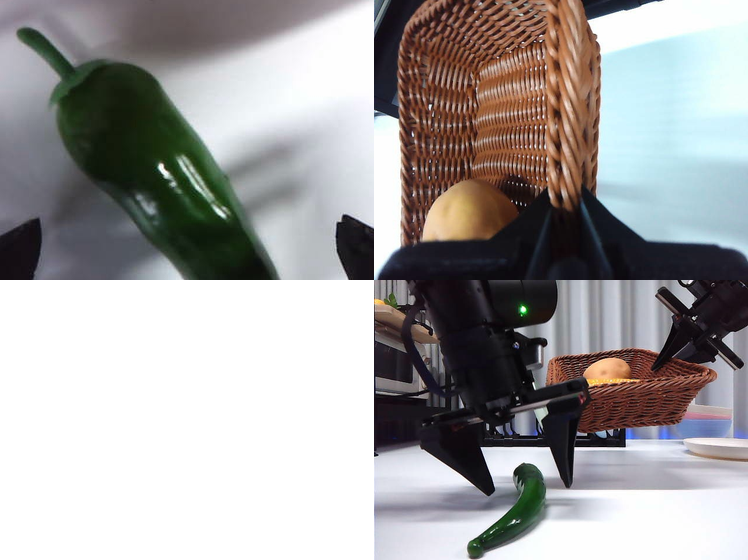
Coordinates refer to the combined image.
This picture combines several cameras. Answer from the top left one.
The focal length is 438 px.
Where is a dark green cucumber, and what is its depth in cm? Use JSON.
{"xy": [163, 192], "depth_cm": 11.7}
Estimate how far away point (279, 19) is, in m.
0.15
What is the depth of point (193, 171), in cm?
11.8
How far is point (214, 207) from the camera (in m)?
0.12
